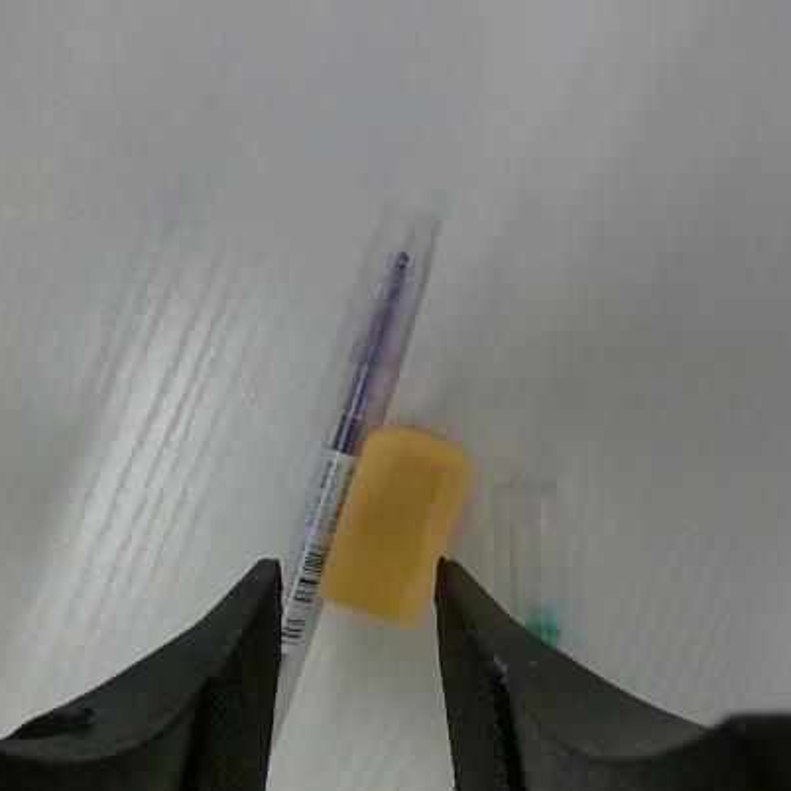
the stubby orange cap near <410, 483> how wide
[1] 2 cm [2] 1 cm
[1] 2 cm

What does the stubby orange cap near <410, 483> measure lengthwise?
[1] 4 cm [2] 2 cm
[1] 4 cm

